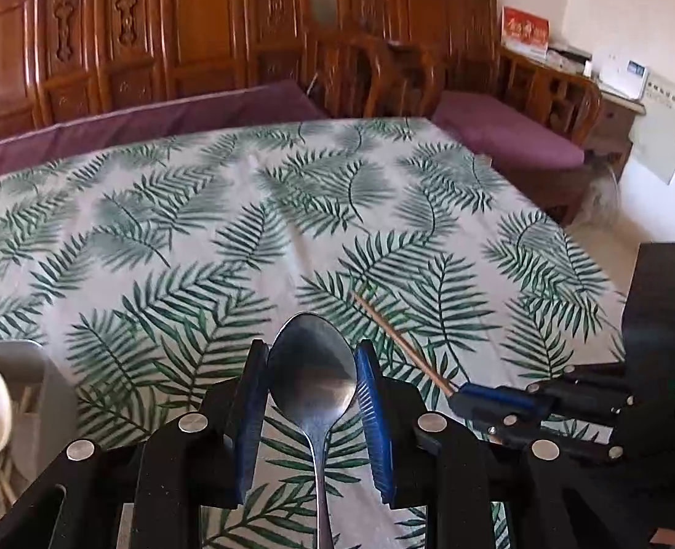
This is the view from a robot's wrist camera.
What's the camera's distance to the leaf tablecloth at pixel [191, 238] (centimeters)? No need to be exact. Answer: 36 cm
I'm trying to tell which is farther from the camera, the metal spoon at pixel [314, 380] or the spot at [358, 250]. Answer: the spot at [358, 250]
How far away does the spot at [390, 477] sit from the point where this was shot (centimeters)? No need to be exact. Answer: 7 cm
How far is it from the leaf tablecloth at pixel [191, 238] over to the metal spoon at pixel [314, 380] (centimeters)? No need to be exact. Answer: 29 cm
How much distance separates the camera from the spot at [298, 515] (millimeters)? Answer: 192 mm
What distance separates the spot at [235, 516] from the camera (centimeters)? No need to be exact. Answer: 19 cm
